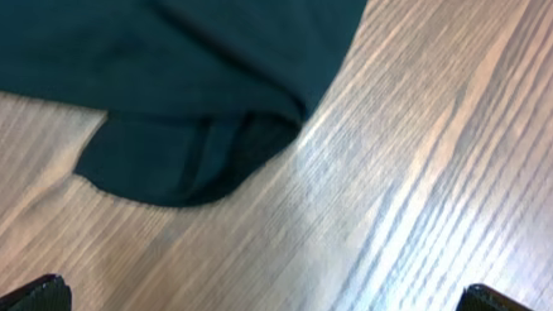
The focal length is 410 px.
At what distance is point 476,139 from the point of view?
0.248m

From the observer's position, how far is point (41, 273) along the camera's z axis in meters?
0.223

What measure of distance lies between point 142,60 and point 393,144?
151 mm

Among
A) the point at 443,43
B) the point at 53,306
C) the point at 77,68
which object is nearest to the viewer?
the point at 53,306

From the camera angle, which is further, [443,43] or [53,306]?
[443,43]

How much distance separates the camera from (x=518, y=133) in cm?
25.1

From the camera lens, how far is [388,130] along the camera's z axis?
9.55 inches

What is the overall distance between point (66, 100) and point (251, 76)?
103 millimetres

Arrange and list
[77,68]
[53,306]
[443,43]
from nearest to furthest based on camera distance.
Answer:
[53,306], [77,68], [443,43]

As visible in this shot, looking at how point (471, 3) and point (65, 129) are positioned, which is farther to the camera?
point (471, 3)

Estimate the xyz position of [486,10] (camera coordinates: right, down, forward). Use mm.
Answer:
(126, -87, 247)

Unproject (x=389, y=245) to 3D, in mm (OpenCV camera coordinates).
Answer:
(67, 53, 244)

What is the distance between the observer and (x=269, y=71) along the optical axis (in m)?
0.231

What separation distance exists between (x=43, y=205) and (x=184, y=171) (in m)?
0.080

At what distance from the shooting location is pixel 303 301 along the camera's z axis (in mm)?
240

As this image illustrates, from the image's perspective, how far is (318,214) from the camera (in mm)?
239

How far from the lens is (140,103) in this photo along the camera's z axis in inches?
8.86

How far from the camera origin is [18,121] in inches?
8.66

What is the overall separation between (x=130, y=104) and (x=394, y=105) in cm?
15.1

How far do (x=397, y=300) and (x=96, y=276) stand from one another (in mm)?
175

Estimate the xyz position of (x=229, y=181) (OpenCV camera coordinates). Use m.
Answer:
(-0.027, 0.015, 0.232)

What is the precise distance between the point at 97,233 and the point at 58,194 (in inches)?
1.20

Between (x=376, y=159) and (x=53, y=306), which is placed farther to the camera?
(x=376, y=159)
